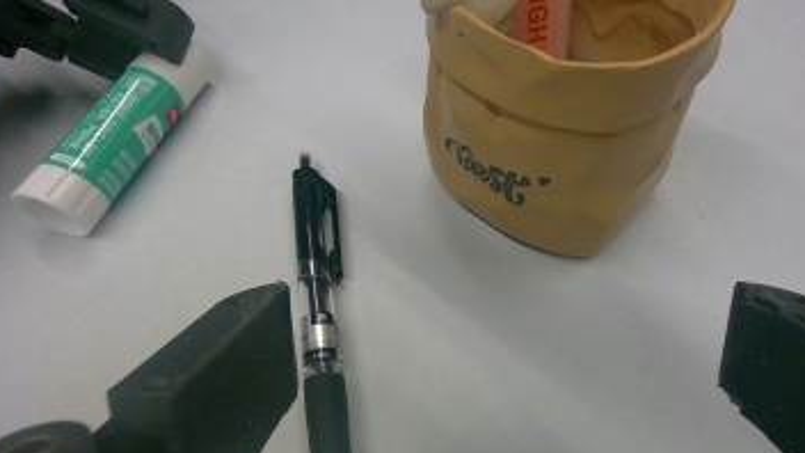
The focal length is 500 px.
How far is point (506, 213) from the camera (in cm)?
15.9
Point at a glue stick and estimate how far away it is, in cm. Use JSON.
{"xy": [67, 195], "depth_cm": 17.3}
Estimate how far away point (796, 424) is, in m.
0.076
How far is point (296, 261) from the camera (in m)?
0.178
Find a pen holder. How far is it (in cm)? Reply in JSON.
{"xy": [552, 131], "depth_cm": 12.4}
